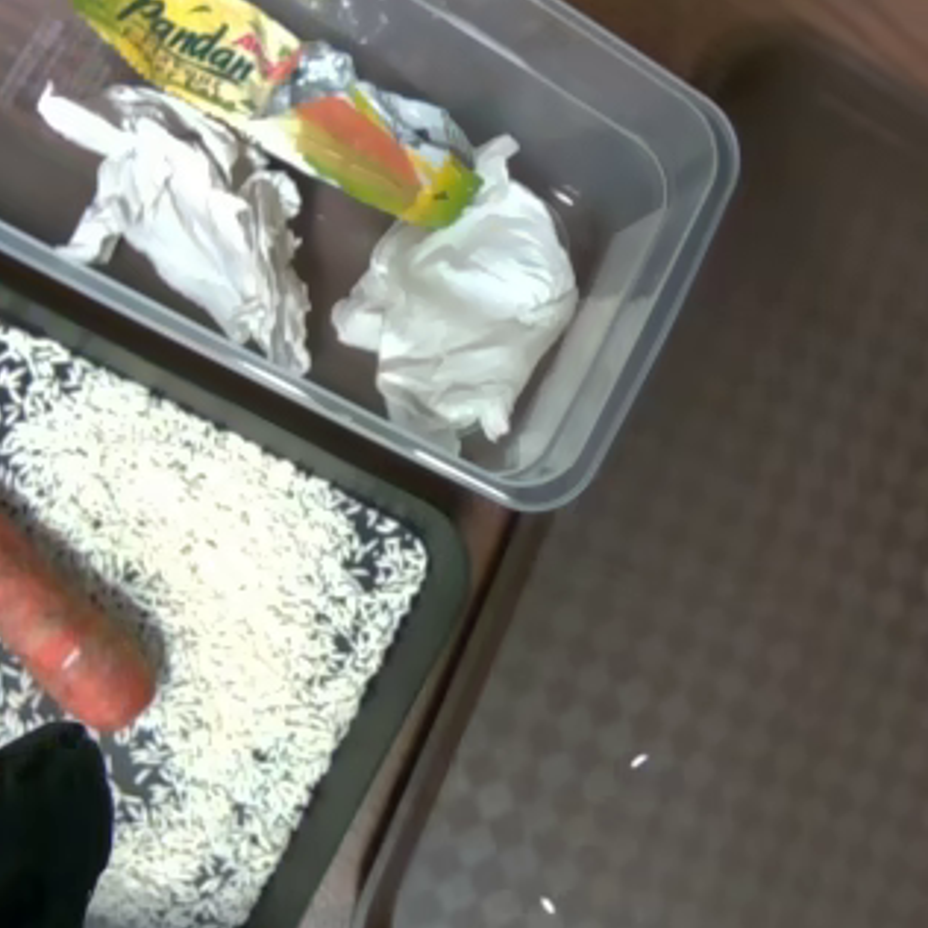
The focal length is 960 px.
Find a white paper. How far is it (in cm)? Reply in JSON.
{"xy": [195, 198], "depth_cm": 29.4}
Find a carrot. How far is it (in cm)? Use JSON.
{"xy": [83, 656], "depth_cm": 29.3}
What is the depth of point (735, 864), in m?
0.369
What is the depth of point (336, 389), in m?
0.334
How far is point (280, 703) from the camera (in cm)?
32.9
